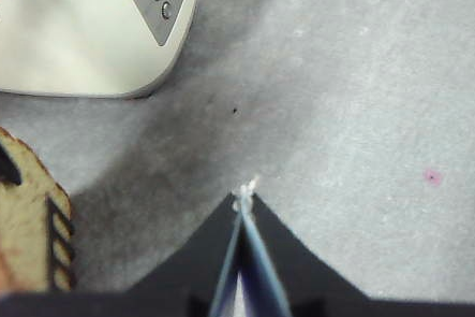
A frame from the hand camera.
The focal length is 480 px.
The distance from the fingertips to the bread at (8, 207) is 0.201 metres.
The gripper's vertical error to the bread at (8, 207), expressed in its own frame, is 0.080 metres down.
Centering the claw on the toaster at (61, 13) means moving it 0.127 metres to the left and 0.014 metres up.
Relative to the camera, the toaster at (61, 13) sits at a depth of 0.327 metres.
